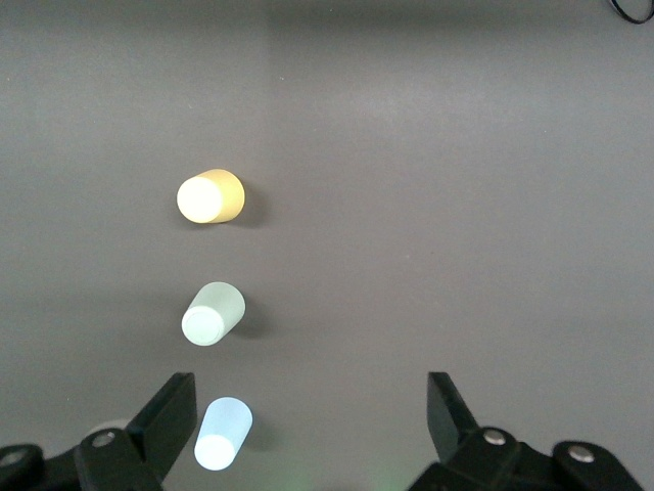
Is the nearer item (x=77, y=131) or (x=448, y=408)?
(x=448, y=408)

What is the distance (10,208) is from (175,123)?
0.276 m

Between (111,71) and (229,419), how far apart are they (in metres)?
0.523

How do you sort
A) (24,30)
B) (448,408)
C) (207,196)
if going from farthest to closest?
(24,30) > (207,196) > (448,408)

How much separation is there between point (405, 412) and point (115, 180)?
0.569 meters

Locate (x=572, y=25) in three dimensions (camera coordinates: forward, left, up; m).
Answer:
(0.527, -0.327, 0.299)

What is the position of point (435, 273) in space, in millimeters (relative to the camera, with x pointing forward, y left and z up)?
(595, -160, -40)

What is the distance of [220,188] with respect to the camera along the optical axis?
1.635 ft

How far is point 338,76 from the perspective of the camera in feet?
1.766

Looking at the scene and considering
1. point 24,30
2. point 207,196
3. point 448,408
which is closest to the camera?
point 448,408

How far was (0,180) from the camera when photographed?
56.3 cm

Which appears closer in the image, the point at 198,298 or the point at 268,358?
the point at 198,298

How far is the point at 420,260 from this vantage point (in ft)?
1.938

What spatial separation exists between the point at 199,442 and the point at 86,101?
50.0cm

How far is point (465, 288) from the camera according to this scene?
0.600m

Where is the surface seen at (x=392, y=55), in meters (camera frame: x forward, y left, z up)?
(0.534, -0.086, 0.259)

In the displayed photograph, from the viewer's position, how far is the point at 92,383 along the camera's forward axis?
0.626m

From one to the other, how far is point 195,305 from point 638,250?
64.9 centimetres

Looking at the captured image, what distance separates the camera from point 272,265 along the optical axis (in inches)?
23.28

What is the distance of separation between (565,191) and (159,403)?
0.612m

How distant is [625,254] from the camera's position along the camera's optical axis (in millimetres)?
591

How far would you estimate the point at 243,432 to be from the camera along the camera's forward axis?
600 mm

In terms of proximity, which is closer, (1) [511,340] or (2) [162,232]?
(2) [162,232]
